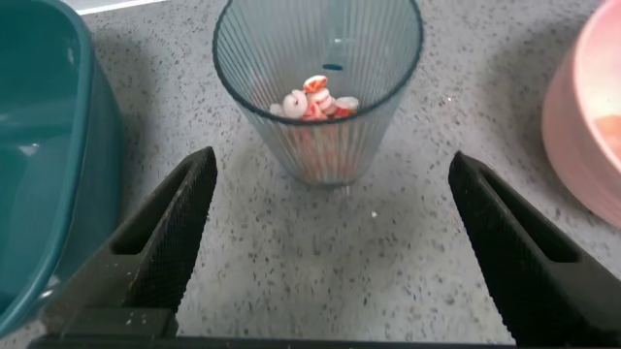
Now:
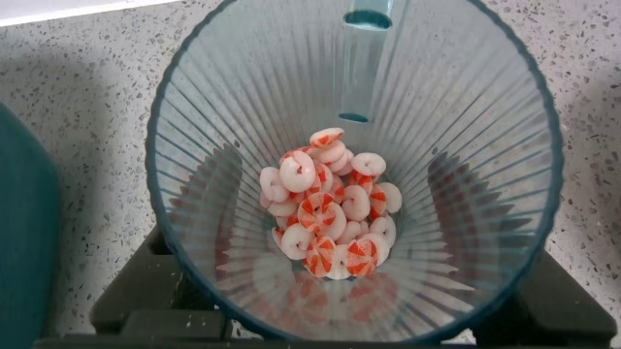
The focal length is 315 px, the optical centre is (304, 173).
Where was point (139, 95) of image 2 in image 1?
[176, 62]
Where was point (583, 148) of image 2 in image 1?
[504, 85]
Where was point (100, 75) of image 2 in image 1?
[146, 49]
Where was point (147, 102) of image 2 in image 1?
[183, 66]
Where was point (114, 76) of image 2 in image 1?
[156, 49]
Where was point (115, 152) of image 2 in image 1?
[161, 102]
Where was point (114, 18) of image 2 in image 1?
[155, 8]
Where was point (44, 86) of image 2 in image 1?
[103, 59]
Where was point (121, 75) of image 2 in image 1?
[162, 48]
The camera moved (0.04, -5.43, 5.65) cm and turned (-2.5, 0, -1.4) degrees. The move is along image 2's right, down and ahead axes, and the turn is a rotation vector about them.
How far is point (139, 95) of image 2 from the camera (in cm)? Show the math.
Match in image 1: (176, 62)
Lens distortion: small
Corrected for the turn = (176, 62) rotated by (2.5, 0, 1.4) degrees = (177, 43)
Shift in y = 43 - 95 = -52 px
Pixels from centre = 43 - 173 = -130 px
Depth = (focal length × move down - pixels from centre × move ahead) / shift = (315 × (-5.43) - (-130) × 5.65) / (-52) = (-1710.45 - (-734.5)) / (-52) = -975.95 / (-52) = 18.8 cm
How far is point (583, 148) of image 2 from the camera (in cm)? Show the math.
Match in image 1: (504, 85)
Lens distortion: small
Corrected for the turn = (504, 85) rotated by (2.5, 0, 1.4) degrees = (509, 75)
Shift in x = 509 - 583 = -74 px
Pixels from centre = 509 - 304 = 205 px
Depth = (focal length × move right - pixels from centre × move ahead) / shift = (315 × 0.04 - 205 × 5.65) / (-74) = (12.6 - 1158.25) / (-74) = -1145.65 / (-74) = 15.5 cm
